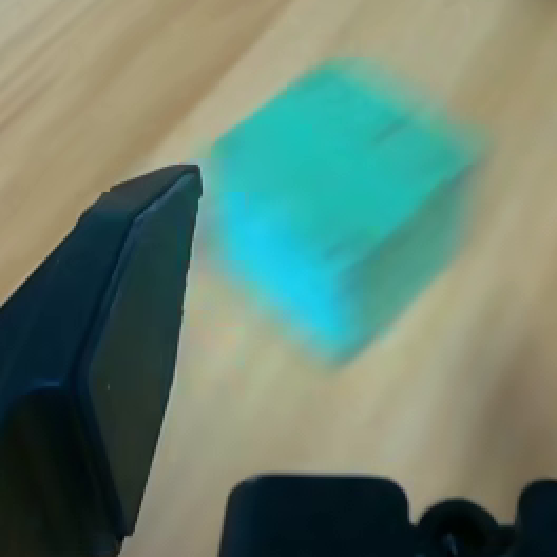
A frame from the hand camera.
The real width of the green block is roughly 55mm.
